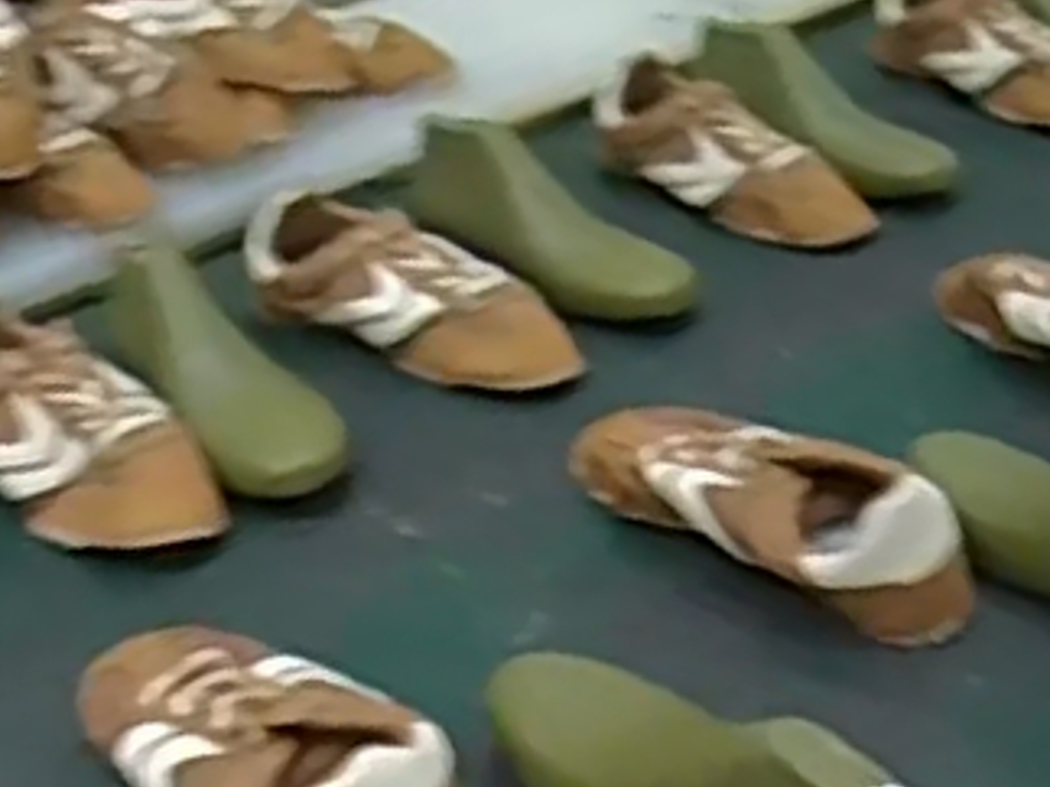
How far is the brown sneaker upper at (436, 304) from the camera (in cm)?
113.5
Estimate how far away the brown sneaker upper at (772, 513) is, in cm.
93.9
